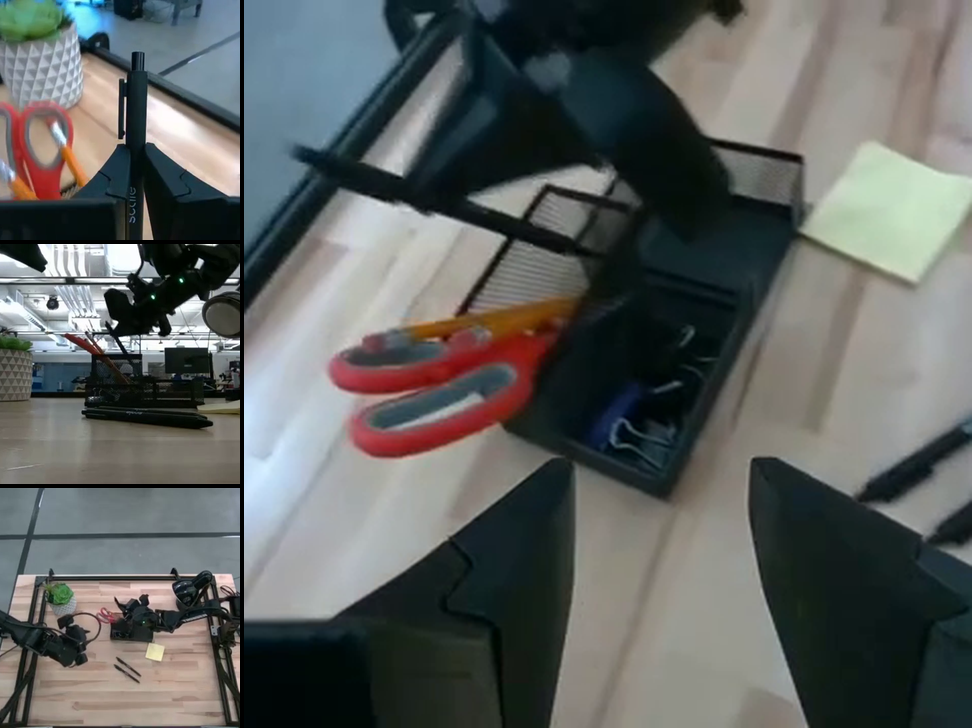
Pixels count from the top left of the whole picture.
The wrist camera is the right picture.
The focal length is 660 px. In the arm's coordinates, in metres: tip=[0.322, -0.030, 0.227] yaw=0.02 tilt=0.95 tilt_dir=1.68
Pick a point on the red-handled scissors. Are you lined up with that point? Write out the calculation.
Red-handled scissors: at (505, 369)
Spot straight below the gripper: (692, 692)
Offset right in the picture ≈ -0.066 m
Offset up in the picture ≈ 0.106 m
Picture right, in the arm's axes = (cos(yaw), sin(yaw)) = (cos(0.02), sin(0.02)) = (1.000, 0.020)
Picture up, in the arm's axes = (-sin(yaw), cos(yaw)) = (-0.020, 1.000)
Move = offset right × picture right + offset up × picture up = -0.066 × (1.000, 0.020) + 0.106 × (-0.020, 1.000) = (-0.068, 0.105) m
New position = tip + move = (0.322, -0.030) + (-0.068, 0.105) = (0.254, 0.075) m
Distance to move = √((-0.068)² + 0.105²) = 0.125 m
Lined up (within 0.02 m)? 0.125 ≥ 0.02, so no
